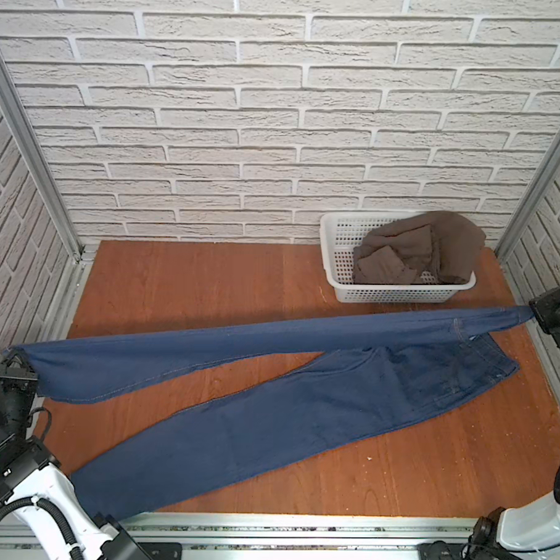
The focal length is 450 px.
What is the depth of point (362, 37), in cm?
86.1
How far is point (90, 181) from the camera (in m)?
1.115
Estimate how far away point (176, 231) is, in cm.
123.7
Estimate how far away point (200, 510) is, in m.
0.814
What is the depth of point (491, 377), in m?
0.981
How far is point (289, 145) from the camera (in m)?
1.047
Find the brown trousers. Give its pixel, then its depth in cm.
(436, 247), 113.9 cm
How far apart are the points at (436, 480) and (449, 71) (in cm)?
81.8
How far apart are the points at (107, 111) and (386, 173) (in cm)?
66.6
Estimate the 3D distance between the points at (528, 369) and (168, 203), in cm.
96.4
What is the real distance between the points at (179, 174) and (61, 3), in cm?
40.5
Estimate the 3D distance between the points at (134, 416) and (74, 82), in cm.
70.5
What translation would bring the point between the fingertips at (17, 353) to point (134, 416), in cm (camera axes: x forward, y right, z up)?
17.8, 14.3, -15.6
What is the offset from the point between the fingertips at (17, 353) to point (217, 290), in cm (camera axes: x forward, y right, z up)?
39.5, 29.1, 11.1
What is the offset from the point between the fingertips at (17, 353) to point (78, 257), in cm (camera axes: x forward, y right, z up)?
49.7, -11.1, 20.3
